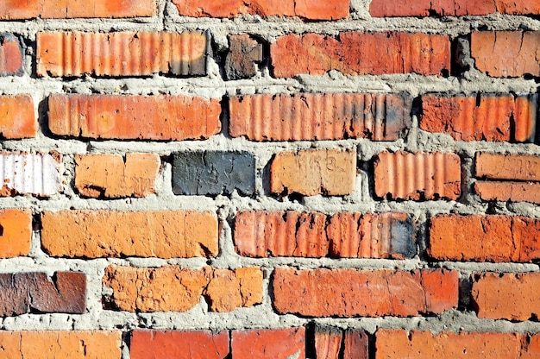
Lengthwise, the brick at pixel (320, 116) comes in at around 25 cm.
